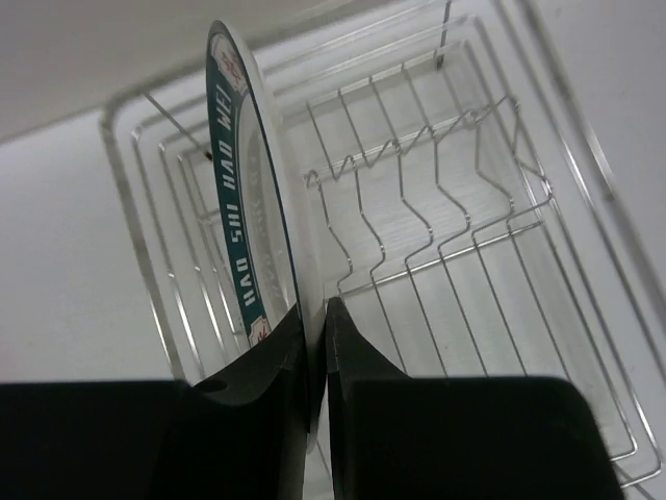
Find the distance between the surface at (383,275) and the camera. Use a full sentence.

The z-distance from the camera to the surface at (383,275) is 37.4 centimeters.

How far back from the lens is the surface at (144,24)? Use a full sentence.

The distance from the camera to the surface at (144,24) is 33.7 centimeters.

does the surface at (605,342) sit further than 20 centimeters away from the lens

Yes

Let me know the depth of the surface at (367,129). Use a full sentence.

The camera's distance to the surface at (367,129) comes out to 38.5 centimeters.

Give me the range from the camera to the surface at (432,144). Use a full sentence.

The z-distance from the camera to the surface at (432,144) is 37.8 centimeters.

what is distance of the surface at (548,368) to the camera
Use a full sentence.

The photo places the surface at (548,368) at a depth of 35.3 centimeters.

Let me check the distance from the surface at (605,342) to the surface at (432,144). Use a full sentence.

As the crow flies, the surface at (605,342) to the surface at (432,144) is 22.8 centimeters.

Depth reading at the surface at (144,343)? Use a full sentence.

The surface at (144,343) lies at roughly 39.6 centimeters from the camera.

